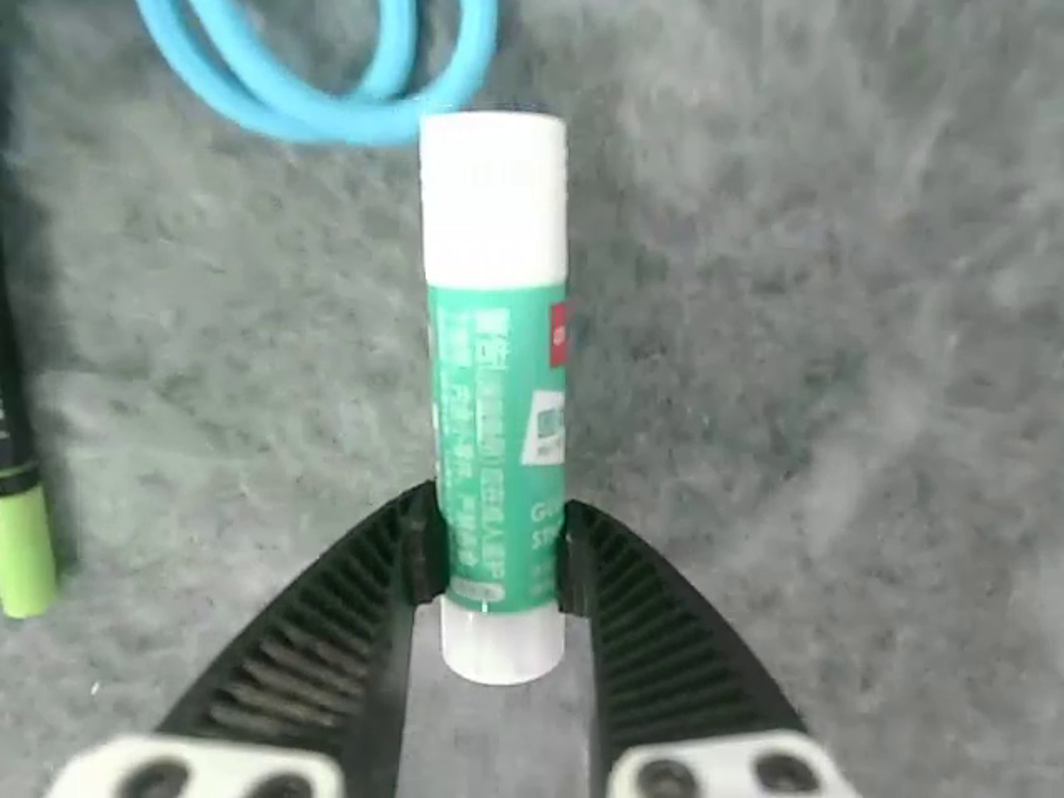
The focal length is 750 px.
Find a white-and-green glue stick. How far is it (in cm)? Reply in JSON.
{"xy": [494, 333], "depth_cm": 10.5}
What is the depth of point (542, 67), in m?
0.120
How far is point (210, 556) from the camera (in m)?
0.147
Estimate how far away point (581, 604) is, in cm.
11.3
